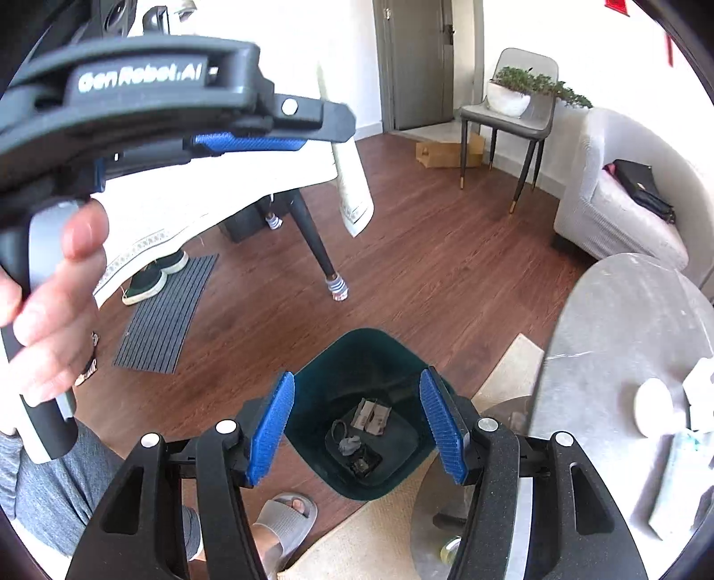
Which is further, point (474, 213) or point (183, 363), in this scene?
point (474, 213)

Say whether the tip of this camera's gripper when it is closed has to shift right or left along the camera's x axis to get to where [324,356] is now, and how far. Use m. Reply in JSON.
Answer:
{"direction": "left", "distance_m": 0.052}

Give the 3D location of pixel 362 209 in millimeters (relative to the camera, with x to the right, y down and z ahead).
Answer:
(13, -190, 545)

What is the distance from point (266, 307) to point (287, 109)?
2.778 ft

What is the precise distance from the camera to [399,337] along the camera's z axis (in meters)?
0.755

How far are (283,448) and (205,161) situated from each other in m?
0.626

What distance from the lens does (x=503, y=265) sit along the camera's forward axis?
89.9 centimetres

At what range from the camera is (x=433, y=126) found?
6.830 feet

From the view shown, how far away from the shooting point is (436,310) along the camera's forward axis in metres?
0.803

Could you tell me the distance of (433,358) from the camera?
0.704m

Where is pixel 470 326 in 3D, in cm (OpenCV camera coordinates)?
(33.5, 7.5, 75.3)

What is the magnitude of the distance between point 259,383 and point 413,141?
76.31 inches

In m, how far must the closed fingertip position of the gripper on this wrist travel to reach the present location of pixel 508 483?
0.088

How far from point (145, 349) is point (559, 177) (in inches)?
85.54

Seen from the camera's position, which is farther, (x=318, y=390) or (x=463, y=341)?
(x=463, y=341)

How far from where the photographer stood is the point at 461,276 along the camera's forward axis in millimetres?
882

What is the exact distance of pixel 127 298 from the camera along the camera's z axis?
0.931m

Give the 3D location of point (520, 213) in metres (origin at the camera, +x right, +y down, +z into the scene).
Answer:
(0.792, -0.420, 1.108)

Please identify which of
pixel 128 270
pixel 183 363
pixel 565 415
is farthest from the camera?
pixel 183 363

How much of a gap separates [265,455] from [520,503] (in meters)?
0.120

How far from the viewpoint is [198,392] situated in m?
0.685

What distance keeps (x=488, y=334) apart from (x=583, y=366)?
65.3cm

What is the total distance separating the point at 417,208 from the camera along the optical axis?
1.162 metres

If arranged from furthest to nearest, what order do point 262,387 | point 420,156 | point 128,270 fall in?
point 420,156, point 262,387, point 128,270

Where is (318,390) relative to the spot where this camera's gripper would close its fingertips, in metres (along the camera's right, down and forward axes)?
(-0.071, 0.130, 0.359)

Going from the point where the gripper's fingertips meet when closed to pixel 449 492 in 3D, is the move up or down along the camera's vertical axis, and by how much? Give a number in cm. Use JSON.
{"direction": "down", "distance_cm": 30.5}

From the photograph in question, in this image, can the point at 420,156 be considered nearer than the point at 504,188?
No
